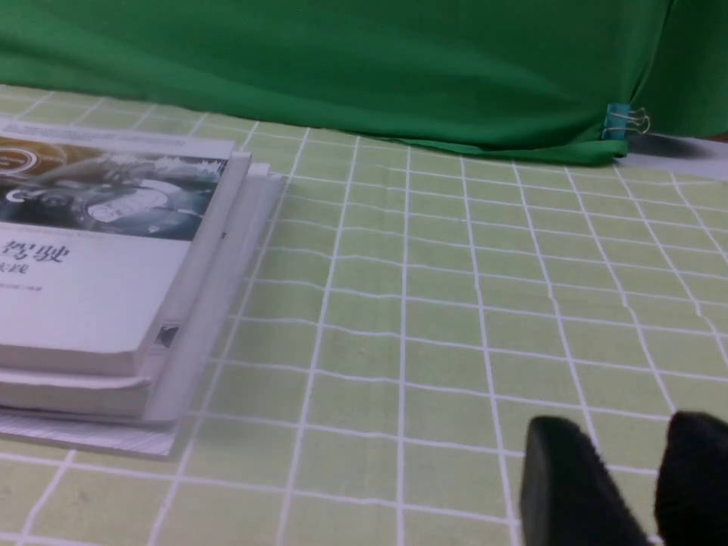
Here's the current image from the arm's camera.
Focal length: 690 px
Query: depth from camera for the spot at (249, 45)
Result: Its depth is about 60.8 cm.
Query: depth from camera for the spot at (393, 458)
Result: Its depth is about 31.4 cm.
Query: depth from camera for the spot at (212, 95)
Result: Its depth is about 62.5 cm.
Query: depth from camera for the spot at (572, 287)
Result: Its depth is about 45.2 cm.
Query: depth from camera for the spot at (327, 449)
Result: Its depth is about 31.4 cm.
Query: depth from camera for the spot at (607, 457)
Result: Its depth is about 32.8 cm.
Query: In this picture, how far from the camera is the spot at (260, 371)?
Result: Somewhere near 35.3 cm.
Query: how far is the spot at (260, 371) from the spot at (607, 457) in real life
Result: 17.6 cm or so.
